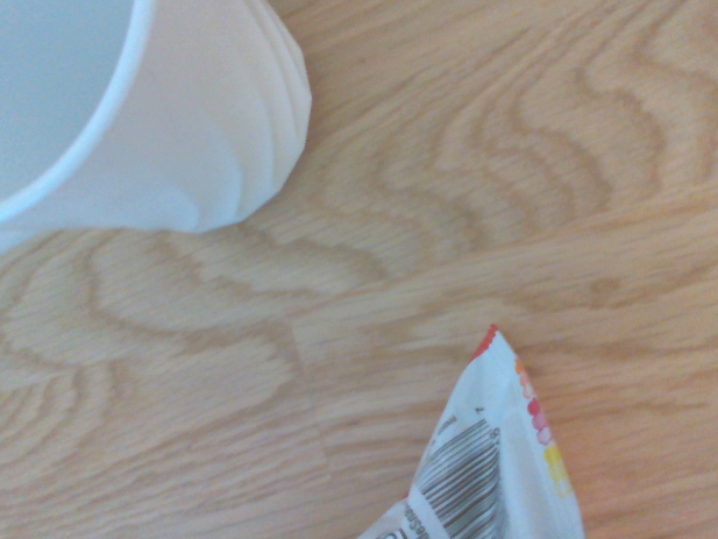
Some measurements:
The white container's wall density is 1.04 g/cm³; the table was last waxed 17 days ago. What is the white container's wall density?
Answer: 1.04 g/cm³
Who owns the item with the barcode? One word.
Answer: Unknown
Tell me how far into the scene the cup at (158,110) sits, measured from the camera.
Answer: 120 millimetres
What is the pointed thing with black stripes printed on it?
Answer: A snack or candy wrapper
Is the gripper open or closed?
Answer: I can't tell, because the gripper isn't visible in the photo.
